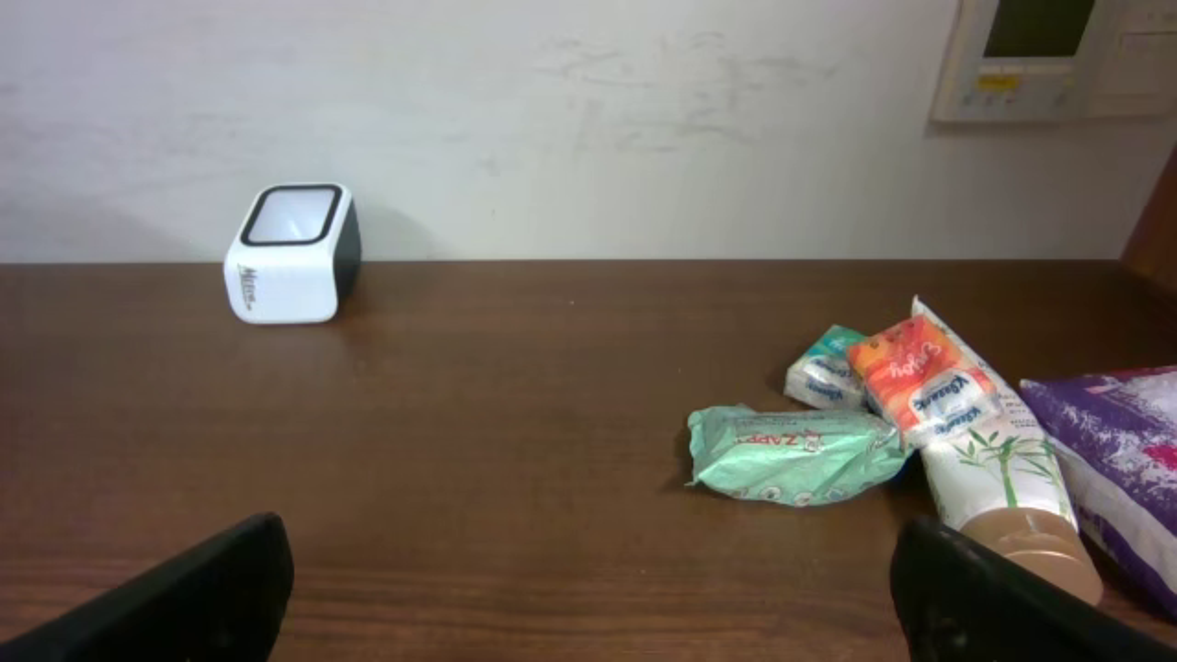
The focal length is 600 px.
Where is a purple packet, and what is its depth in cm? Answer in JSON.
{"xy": [1106, 414], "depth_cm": 30.5}
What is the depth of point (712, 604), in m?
0.278
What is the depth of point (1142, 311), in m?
0.542
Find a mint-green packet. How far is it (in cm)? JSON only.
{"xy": [799, 458], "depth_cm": 31.4}
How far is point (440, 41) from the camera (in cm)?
53.2
